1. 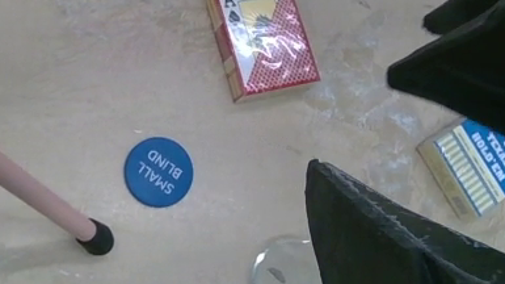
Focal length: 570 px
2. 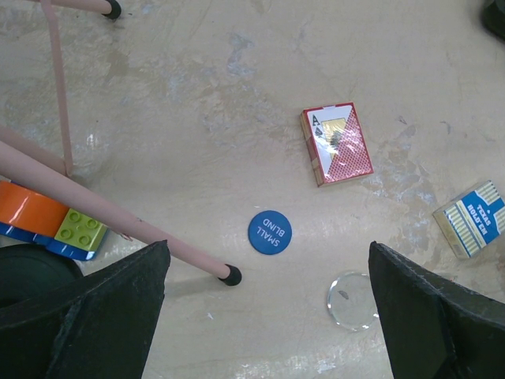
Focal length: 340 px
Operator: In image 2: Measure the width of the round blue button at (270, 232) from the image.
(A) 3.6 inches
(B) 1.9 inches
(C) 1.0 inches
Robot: B
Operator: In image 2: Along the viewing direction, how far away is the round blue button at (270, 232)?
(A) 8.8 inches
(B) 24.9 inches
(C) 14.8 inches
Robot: C
